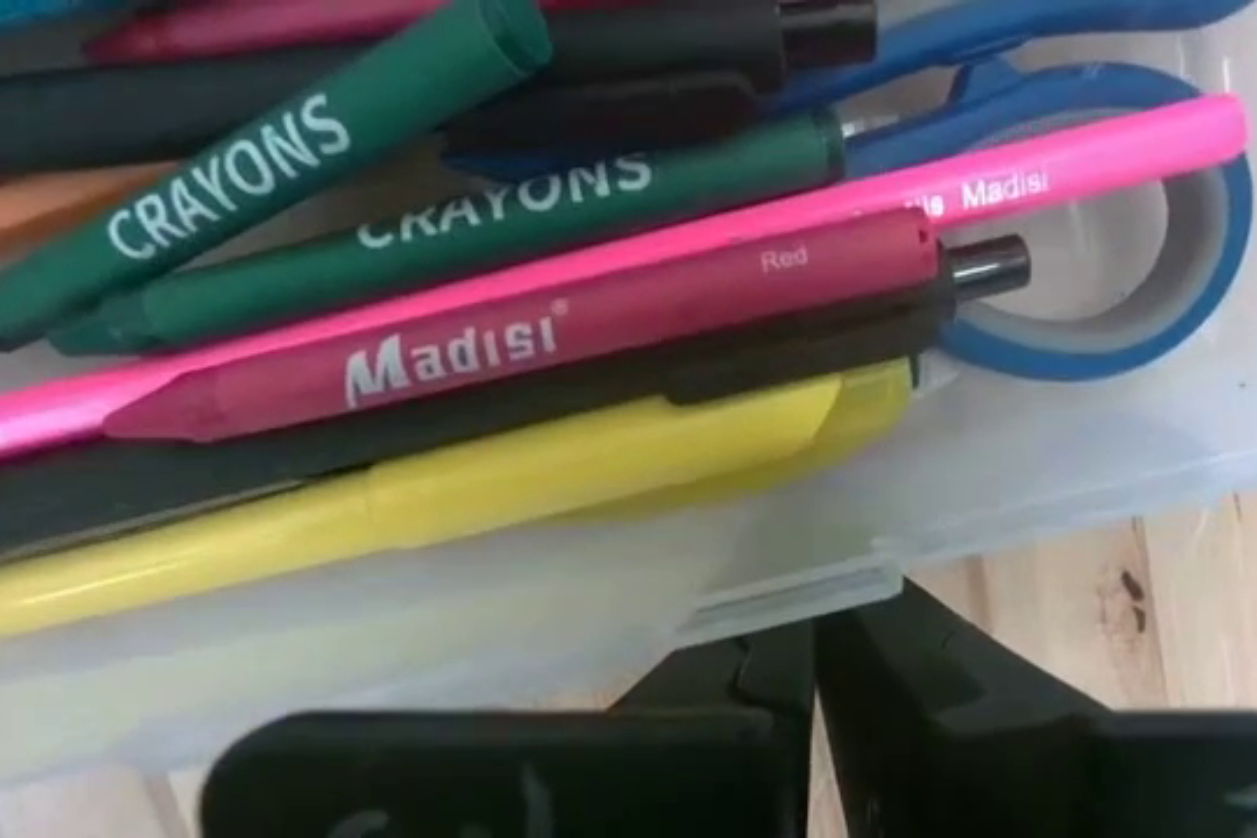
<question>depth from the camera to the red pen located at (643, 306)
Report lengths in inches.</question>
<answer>The depth is 3.2 in.</answer>
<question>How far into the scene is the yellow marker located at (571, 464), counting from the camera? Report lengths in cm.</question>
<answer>I'd estimate 8.4 cm.</answer>
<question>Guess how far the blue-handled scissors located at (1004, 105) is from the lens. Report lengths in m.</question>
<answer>The depth is 0.090 m.</answer>
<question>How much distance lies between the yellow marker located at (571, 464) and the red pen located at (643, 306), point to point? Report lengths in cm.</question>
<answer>Best guess: 1.9 cm.</answer>
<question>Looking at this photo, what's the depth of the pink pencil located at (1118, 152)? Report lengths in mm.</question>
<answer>Around 84 mm.</answer>
